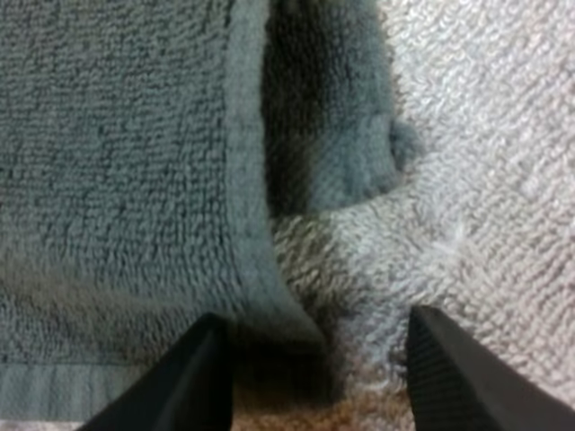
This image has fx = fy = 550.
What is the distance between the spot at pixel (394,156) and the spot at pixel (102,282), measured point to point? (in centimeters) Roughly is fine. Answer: My estimate is 8 cm.
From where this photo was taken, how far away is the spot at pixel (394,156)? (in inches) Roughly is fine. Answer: I'd say 5 in.
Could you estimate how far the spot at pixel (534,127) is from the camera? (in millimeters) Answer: It's roughly 104 mm from the lens.
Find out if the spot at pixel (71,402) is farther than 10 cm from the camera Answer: yes
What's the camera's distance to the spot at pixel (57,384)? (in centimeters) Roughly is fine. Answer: That's 15 cm.
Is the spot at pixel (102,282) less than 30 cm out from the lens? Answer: yes
